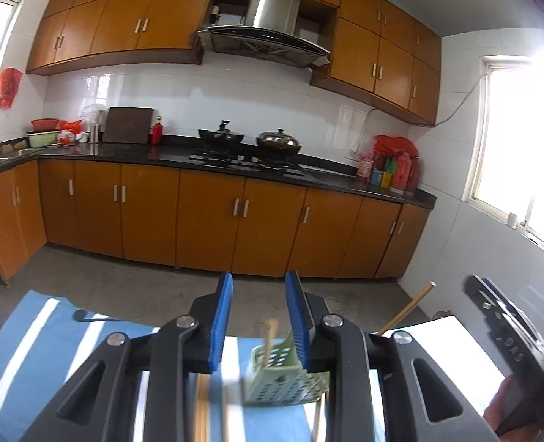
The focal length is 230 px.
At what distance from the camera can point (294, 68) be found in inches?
60.87

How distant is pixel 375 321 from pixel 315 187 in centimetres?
97.5

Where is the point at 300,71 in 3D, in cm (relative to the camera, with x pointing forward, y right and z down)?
(156.4, 23.7, -117.8)

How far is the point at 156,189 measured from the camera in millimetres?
1195

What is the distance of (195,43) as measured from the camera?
107.8 centimetres

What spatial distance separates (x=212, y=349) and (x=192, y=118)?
1.803m

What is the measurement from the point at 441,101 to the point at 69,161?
9.299ft

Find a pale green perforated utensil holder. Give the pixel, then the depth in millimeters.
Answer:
[287, 376], 226 millimeters

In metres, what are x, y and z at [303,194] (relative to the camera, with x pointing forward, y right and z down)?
(1.363, 0.188, -0.158)

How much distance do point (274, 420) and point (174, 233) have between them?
4.076ft

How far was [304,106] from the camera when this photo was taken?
167.7cm

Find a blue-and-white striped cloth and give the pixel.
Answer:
(32, 353)

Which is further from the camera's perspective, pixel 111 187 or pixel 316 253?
pixel 316 253

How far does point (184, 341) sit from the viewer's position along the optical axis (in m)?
0.068

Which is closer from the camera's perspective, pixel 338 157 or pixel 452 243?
pixel 452 243

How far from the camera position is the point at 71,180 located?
104.6cm

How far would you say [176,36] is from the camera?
3.336ft

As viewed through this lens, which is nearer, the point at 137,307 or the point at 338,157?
the point at 137,307

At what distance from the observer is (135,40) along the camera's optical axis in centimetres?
95.9
